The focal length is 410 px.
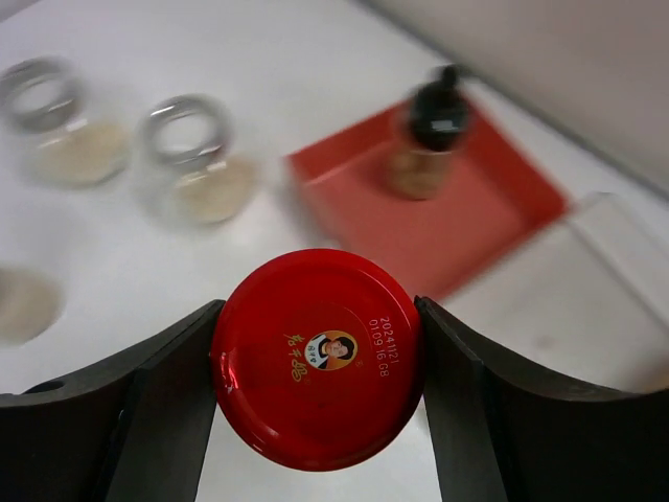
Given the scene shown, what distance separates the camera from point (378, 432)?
0.115m

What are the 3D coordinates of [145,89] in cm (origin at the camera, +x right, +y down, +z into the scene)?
(-22.1, -19.0, 47.4)

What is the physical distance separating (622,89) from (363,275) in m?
0.432

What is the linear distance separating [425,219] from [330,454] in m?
0.330

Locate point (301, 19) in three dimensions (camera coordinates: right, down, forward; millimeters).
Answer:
(-45, -299, 522)

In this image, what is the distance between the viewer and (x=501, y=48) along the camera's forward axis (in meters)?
0.465

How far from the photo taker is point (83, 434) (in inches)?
2.50

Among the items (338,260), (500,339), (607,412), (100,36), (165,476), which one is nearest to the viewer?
(607,412)

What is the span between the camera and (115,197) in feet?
1.380

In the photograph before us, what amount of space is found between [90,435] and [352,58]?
513mm

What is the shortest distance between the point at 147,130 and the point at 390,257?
0.239 m

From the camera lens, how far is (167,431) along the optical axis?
94 millimetres

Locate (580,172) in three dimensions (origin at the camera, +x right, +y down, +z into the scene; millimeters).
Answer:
(268, -90, 450)

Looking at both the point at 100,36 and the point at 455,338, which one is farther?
the point at 100,36

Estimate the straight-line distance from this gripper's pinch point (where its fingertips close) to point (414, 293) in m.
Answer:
0.251

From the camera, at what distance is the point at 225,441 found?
33.8cm

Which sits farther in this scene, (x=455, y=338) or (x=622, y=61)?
(x=622, y=61)

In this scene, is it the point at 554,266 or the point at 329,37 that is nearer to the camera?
the point at 554,266

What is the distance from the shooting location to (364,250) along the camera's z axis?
1.319ft

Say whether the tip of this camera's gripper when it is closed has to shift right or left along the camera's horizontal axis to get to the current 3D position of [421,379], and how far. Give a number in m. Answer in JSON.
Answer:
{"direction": "right", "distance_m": 0.030}

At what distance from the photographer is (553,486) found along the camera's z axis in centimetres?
6.0

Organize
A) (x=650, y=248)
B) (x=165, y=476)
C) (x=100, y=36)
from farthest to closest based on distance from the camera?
(x=100, y=36), (x=650, y=248), (x=165, y=476)

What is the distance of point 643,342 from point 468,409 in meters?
0.385

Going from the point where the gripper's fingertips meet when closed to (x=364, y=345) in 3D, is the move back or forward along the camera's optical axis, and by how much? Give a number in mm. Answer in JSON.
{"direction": "back", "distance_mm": 32}

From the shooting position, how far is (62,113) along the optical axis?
0.340 m

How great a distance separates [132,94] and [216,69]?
0.101 m

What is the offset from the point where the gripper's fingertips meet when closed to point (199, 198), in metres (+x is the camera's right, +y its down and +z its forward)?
(-0.116, -0.068, 0.215)
